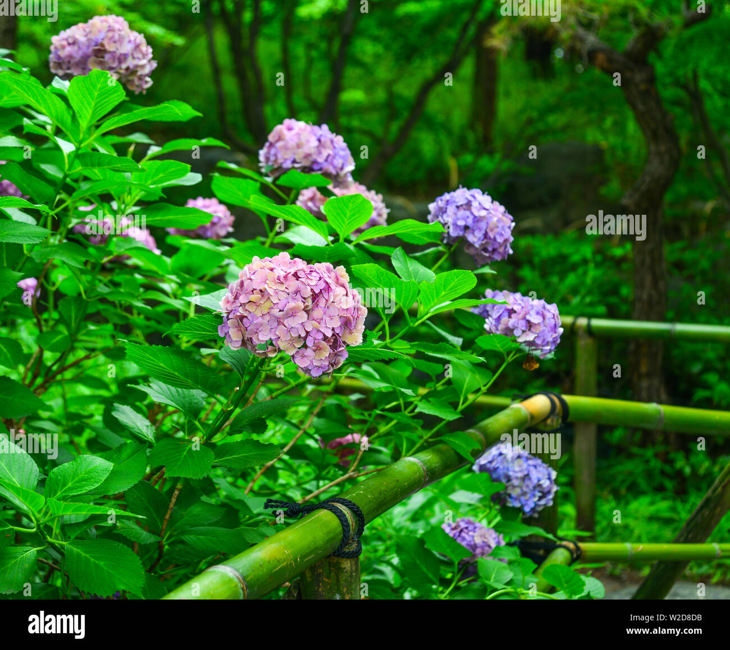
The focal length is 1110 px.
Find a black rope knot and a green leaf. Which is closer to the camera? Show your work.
Black rope knot: at (336, 512), depth ≈ 136.8 cm
Green leaf: at (151, 114), depth ≈ 154.2 cm
Comparison: 136.8 < 154.2
Answer: black rope knot
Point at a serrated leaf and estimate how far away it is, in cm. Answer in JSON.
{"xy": [174, 367], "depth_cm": 135.1}
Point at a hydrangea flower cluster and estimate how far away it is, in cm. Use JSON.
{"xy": [294, 312], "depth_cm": 125.3}
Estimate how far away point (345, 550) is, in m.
1.376
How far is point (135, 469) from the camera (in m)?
1.333
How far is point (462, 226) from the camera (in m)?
1.694
